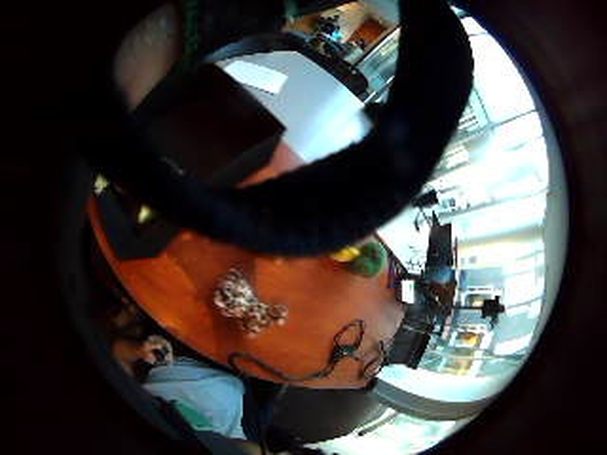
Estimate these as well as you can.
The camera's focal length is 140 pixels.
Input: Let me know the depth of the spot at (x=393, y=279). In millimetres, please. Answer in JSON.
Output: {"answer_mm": 552}
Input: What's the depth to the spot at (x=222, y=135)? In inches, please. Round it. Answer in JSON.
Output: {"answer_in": 12}
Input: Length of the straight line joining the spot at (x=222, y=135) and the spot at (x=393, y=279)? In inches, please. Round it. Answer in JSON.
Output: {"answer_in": 32}
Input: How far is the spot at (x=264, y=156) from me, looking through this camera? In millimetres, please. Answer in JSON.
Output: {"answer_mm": 295}
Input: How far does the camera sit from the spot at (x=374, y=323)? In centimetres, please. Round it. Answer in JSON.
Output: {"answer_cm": 47}
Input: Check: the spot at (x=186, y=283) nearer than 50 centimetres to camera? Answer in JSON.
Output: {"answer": true}
